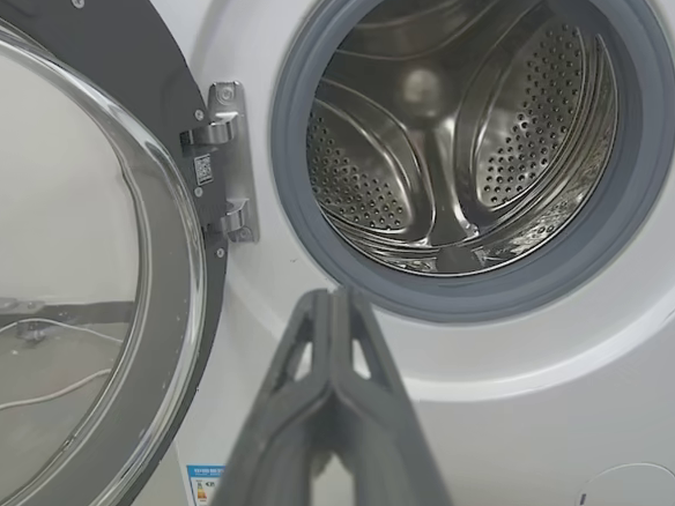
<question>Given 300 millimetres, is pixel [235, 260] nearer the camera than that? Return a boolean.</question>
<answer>false</answer>
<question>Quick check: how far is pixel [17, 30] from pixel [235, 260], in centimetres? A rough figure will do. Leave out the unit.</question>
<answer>27</answer>
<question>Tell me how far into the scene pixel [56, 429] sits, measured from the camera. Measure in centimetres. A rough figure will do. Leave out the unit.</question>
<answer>36</answer>
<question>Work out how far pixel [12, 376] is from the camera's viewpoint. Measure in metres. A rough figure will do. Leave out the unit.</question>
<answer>0.34</answer>
